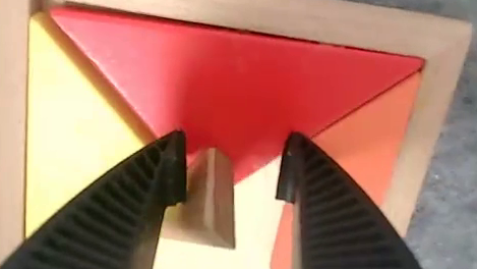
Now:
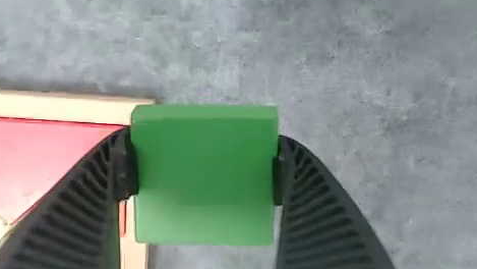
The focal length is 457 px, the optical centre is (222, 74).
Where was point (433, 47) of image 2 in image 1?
out of view
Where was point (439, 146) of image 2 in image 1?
out of view
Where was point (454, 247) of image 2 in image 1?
out of view
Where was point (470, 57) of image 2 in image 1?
out of view
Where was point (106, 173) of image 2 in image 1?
on the gripper
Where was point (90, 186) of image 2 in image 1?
on the gripper
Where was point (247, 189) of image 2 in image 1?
out of view
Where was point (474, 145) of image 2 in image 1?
out of view
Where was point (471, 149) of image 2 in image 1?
out of view
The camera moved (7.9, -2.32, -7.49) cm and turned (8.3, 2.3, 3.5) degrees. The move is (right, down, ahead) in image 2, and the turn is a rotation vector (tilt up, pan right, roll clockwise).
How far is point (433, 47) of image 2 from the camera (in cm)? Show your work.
In image 1: out of view, so can't triangulate
Depth ≈ 19.9 cm
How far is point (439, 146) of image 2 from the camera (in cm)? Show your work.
In image 1: out of view, so can't triangulate
Depth ≈ 20.7 cm
